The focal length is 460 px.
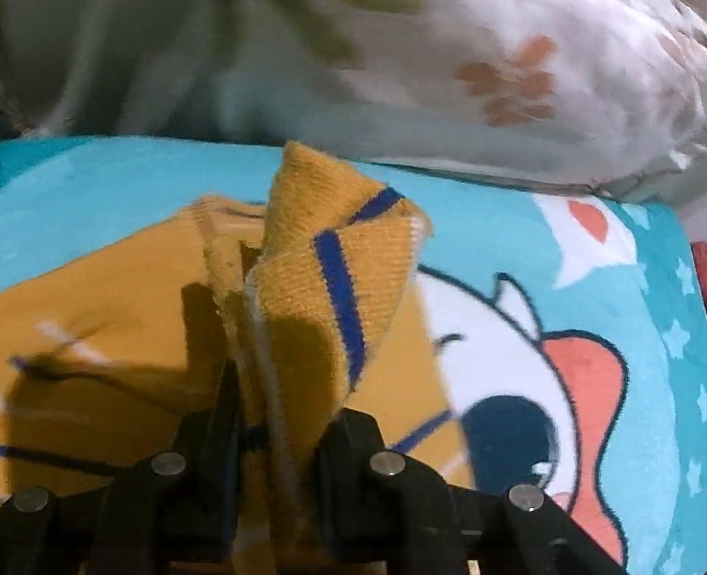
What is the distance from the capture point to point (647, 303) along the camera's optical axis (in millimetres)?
413

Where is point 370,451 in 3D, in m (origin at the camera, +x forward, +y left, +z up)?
(0.087, -0.004, -0.032)

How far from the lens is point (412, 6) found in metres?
0.18

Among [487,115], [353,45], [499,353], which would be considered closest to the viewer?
[353,45]

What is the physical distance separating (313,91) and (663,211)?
532mm

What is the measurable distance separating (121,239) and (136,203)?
39mm

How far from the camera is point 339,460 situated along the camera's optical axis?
0.276ft

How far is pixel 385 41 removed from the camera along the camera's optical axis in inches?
7.86

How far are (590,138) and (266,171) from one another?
0.24 m

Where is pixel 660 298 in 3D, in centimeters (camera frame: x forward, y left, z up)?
(43.4, -35.3, -1.8)

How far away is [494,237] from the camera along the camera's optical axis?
0.34m

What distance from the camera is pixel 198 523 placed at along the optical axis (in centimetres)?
6.8

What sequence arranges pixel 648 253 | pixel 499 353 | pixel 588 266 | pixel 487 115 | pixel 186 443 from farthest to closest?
pixel 648 253 > pixel 588 266 > pixel 499 353 > pixel 487 115 > pixel 186 443

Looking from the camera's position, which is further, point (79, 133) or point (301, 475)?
point (79, 133)

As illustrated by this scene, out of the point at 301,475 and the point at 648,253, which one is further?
the point at 648,253

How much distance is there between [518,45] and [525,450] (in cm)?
25.9

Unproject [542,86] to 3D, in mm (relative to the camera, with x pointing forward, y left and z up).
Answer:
(237, -117, 115)

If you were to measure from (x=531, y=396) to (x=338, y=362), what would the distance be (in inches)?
10.52

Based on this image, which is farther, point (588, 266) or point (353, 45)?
point (588, 266)

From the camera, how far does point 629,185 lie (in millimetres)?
453

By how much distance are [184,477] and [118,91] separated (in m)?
0.29

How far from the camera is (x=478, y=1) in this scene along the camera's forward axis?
181mm

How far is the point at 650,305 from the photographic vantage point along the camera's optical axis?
41.7cm
